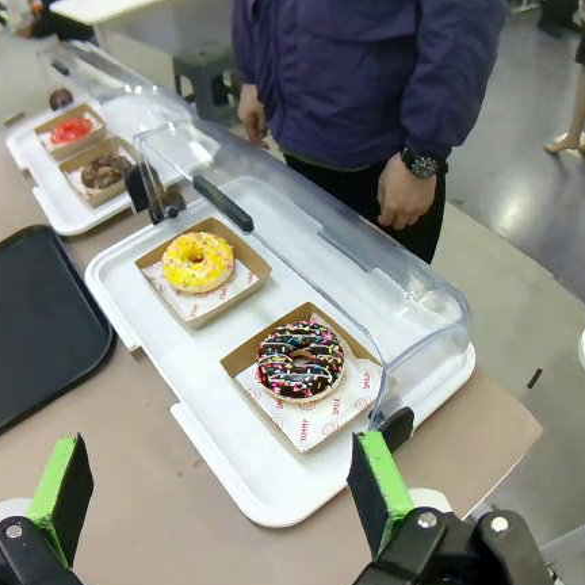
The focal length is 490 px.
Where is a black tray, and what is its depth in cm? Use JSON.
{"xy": [16, 328], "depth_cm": 64.3}
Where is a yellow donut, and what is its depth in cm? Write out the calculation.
Location: (198, 260)
Opposite edges: (163, 263), (233, 263)
Span in pixels = 233 - 163 = 70 px
Actual span ≈ 9.2 cm
Depth = focal length × actual span / span in pixels = 490 × 9.2 / 70 = 64.4 cm
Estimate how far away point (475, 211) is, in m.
1.886
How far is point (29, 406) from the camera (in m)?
0.545
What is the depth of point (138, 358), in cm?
58.5
